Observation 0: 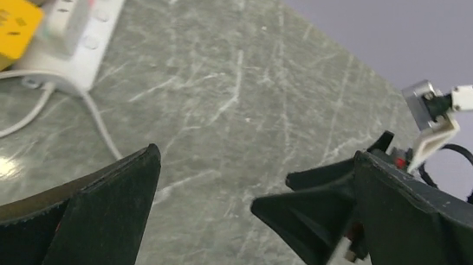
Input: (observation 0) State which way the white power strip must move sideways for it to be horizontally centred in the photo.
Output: right
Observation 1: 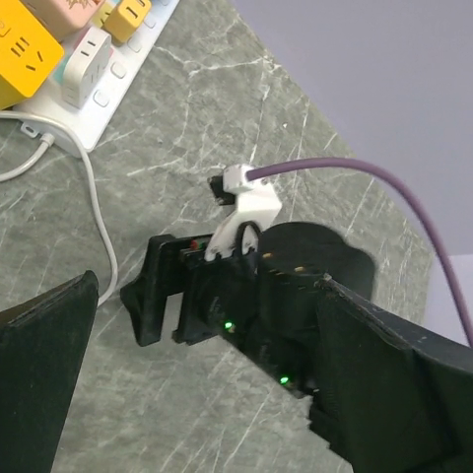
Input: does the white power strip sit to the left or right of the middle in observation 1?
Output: left
